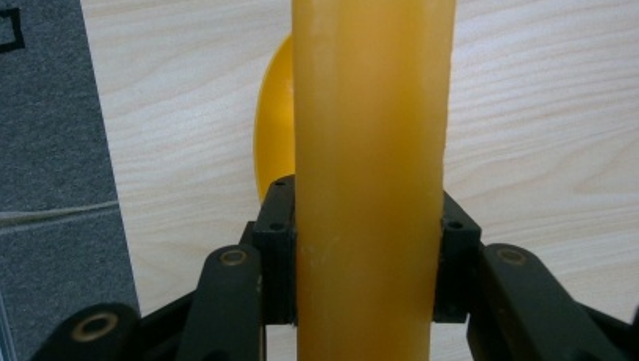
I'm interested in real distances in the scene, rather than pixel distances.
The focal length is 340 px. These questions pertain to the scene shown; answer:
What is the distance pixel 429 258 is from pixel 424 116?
3.1cm

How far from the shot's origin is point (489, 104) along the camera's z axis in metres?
0.217

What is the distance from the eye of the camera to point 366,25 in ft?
0.202

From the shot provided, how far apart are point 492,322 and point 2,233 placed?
1098mm

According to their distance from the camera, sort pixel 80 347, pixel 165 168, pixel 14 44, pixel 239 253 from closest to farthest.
pixel 80 347, pixel 239 253, pixel 165 168, pixel 14 44

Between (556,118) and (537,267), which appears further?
(556,118)

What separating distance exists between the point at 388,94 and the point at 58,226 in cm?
100.4

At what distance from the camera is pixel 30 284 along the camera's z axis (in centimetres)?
82.6

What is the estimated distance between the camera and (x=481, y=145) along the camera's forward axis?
0.713 feet

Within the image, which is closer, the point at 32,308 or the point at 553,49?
the point at 553,49

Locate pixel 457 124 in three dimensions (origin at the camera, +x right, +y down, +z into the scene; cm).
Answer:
(8.9, -3.6, 21.7)

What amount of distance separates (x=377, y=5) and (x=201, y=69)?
0.575ft

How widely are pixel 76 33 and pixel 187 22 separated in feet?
2.749

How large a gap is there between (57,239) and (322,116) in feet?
3.282

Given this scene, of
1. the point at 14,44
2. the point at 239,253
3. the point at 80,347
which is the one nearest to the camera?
the point at 80,347

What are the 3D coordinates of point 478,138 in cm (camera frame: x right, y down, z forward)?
(10.2, -2.7, 21.7)

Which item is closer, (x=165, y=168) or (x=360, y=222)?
(x=360, y=222)

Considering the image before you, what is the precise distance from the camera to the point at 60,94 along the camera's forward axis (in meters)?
0.823

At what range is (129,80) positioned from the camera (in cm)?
20.9

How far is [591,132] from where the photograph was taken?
0.720ft

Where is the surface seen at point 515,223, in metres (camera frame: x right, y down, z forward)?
(0.127, 0.028, 0.219)

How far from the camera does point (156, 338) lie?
2.55 inches

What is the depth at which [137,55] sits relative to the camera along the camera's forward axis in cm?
20.9
